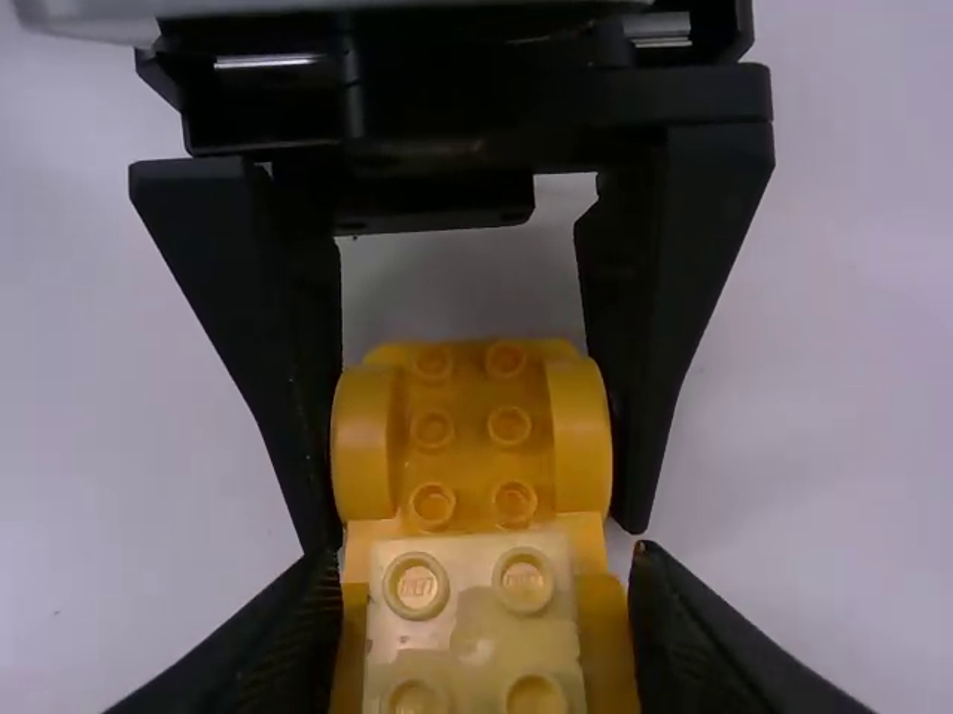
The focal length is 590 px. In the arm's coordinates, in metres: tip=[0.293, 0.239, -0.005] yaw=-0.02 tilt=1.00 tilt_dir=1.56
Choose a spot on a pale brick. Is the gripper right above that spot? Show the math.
Pale brick: pixel (472, 625)
Where the gripper would land: (482, 577)
Offset right in the image: about -0.002 m
Offset up in the image: about -0.007 m
Image right, in the arm's axes = (cos(yaw), sin(yaw)) = (cos(-0.02), sin(-0.02)) = (1.000, -0.020)
Image up, in the arm's axes = (-sin(yaw), cos(yaw)) = (0.020, 1.000)
Move = offset right * image right + offset up * image up = -0.002 * (1.000, -0.020) + (-0.007) * (0.020, 1.000) = (-0.002, -0.007) m
Target = tip + move = (0.293, 0.239) + (-0.002, -0.007) = (0.291, 0.232) m
Distance to move = sqrt((-0.002)^2 + (-0.007)^2) = 0.007 m
Lined up (within 0.02 m)? 0.007 < 0.02, so yes
